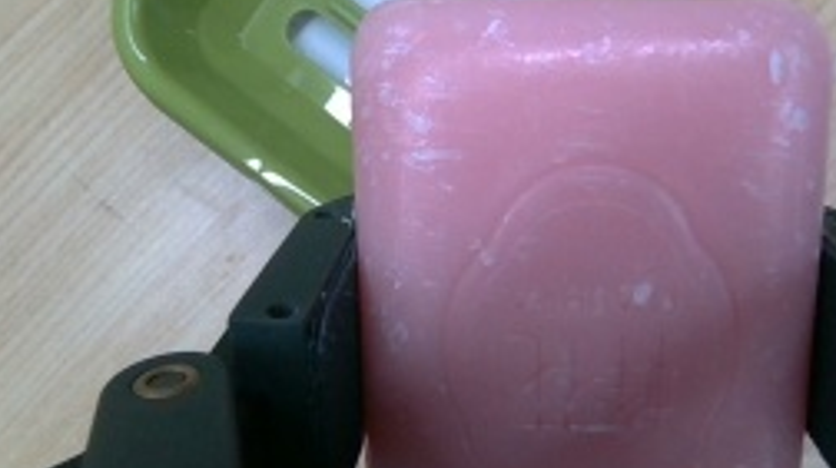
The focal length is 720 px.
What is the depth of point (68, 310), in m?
0.189
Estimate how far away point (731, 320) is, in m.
0.081
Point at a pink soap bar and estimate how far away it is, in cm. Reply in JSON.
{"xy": [592, 131], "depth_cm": 7.6}
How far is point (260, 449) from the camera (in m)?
0.076
